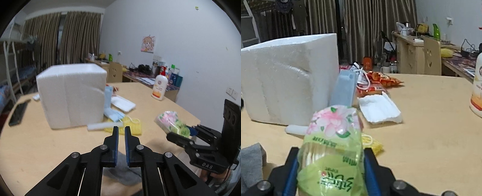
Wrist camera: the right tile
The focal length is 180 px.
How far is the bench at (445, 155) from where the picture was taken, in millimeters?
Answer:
246 millimeters
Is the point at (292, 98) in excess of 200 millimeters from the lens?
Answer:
yep
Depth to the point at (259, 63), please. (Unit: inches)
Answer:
10.5 inches
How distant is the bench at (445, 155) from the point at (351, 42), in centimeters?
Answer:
361.4 centimeters
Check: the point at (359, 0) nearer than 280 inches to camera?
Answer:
yep
